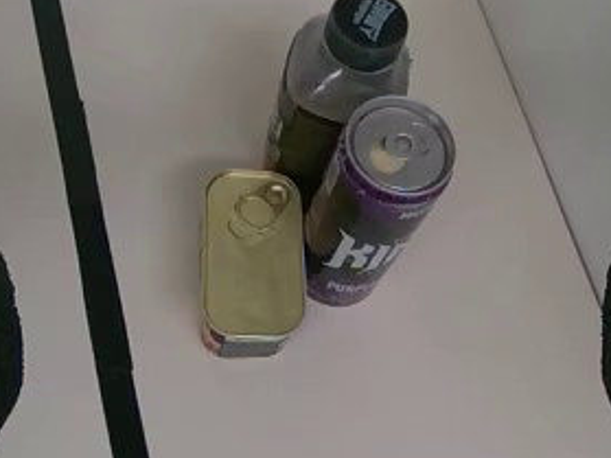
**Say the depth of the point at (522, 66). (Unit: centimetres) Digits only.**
61.6

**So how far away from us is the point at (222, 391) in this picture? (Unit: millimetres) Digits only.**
497

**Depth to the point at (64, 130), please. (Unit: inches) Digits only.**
21.6

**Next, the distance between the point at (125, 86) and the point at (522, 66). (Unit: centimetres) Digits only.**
27.9

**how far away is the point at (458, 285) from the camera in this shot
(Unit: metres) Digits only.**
0.553

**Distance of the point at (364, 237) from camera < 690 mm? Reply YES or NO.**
YES

